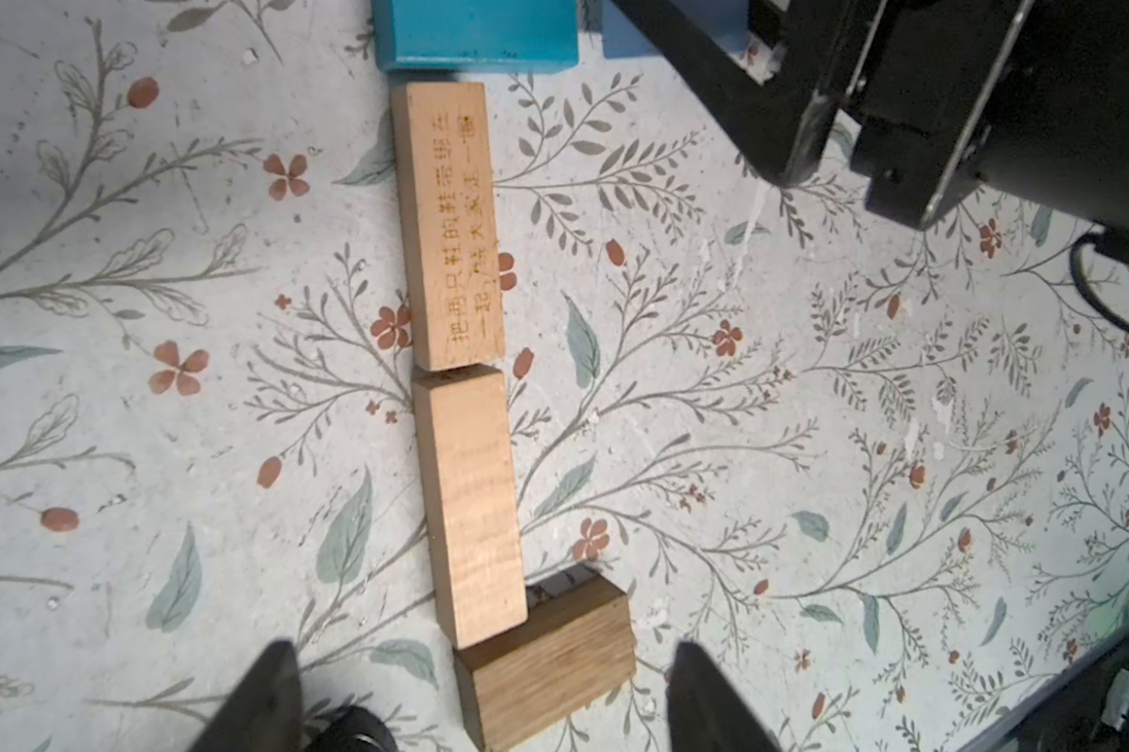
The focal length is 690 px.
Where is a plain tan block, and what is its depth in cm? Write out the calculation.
Location: (458, 401)
Edge pixels: (456, 371), (485, 638)
Span in pixels = √((485 − 456)² + (638 − 371)²) = 269 px
Real span ≈ 7.6 cm
Depth = focal length × real span ÷ span in pixels = 690 × 7.6 ÷ 269 = 19.5 cm
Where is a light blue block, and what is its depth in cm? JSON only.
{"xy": [465, 7], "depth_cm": 18.7}
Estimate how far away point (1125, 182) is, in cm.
13.0
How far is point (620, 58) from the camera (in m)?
0.230
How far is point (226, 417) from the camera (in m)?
0.181
